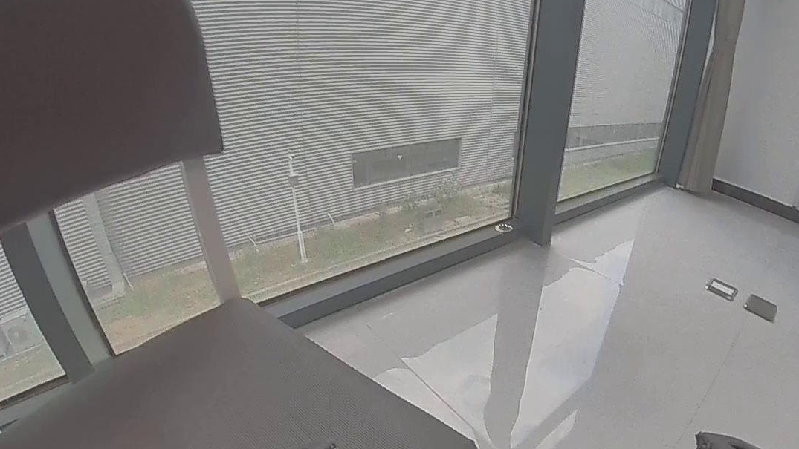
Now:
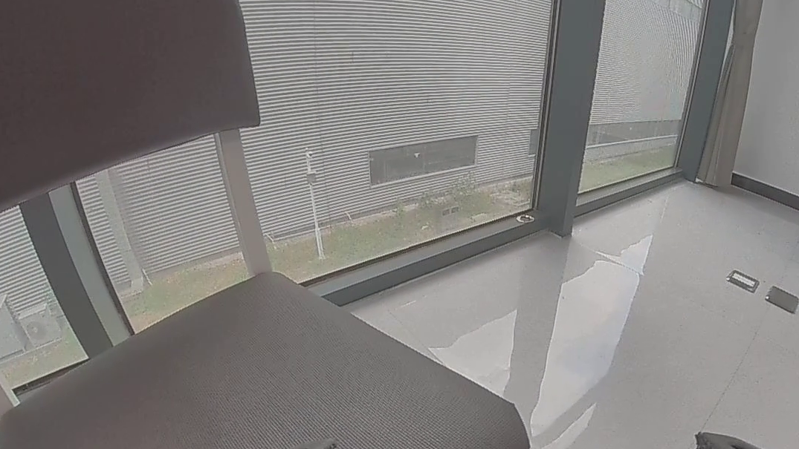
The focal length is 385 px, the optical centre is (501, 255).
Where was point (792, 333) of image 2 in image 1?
[771, 341]
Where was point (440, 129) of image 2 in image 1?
[420, 135]
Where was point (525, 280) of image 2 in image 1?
[503, 290]
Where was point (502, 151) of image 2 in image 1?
[486, 153]
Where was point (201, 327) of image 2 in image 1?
[174, 355]
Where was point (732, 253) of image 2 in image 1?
[712, 259]
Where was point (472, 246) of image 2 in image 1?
[451, 252]
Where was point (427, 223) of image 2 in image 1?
[410, 225]
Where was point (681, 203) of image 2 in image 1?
[661, 209]
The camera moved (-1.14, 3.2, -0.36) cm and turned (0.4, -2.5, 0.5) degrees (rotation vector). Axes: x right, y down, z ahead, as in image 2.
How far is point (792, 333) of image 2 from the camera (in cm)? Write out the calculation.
Match in image 1: (771, 341)
Lens distortion: too large to triangulate
Depth by eye: about 106.8 cm
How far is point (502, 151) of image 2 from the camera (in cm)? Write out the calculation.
Match in image 1: (486, 153)
Lens distortion: small
Corrected for the turn = (486, 153) rotated by (-0.4, 2.5, -0.5) degrees = (502, 156)
Disparity in y = 156 - 151 = 5 px, too small to triangulate
Depth by eye: about 134.2 cm
